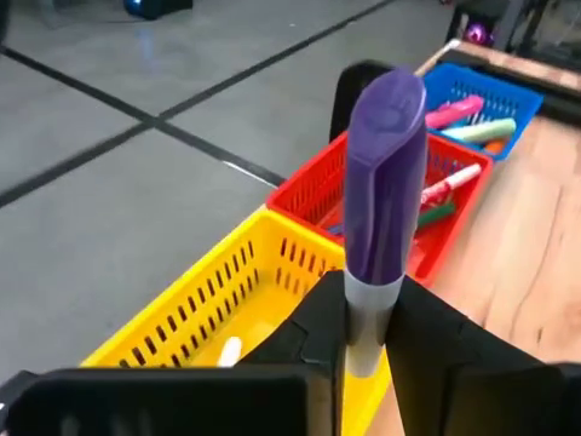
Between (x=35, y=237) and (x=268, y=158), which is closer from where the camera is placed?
(x=35, y=237)

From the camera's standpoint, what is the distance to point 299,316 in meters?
0.076

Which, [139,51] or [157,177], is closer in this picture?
[157,177]

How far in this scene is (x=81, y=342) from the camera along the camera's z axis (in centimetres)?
115.7

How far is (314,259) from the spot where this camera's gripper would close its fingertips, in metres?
0.127

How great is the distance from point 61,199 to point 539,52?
105.14 inches

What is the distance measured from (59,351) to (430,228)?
1170 mm

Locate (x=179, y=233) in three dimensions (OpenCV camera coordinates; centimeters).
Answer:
(-39.6, 5.5, 147.0)

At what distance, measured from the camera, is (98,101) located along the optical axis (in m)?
2.135

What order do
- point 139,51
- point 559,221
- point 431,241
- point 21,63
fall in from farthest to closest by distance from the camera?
1. point 139,51
2. point 21,63
3. point 559,221
4. point 431,241

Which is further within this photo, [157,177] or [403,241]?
[157,177]

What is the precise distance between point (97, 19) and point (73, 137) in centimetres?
157.1

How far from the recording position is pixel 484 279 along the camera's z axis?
0.281 metres

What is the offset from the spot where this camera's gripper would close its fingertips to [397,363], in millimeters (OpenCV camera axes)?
(3, 13, -21)

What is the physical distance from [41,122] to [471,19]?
2237 millimetres

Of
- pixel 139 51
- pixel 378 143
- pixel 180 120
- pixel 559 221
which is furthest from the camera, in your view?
pixel 139 51

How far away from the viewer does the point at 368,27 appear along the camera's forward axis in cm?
322.6

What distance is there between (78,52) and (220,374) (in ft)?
9.900

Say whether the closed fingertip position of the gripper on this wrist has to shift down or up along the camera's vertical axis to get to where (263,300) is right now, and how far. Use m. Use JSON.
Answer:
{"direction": "down", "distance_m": 0.034}

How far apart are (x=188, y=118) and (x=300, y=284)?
1.950 meters

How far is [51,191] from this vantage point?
160.9 cm

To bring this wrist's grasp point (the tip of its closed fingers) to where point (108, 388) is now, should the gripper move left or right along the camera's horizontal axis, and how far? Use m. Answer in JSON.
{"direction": "left", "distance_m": 0.038}

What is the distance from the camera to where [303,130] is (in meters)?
2.022

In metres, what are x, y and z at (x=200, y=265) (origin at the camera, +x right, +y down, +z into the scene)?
(-0.047, 0.025, 0.213)

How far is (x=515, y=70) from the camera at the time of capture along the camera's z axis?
0.516m

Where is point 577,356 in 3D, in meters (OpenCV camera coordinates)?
(0.188, 0.091, 0.235)

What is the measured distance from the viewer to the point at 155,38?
2.800 m
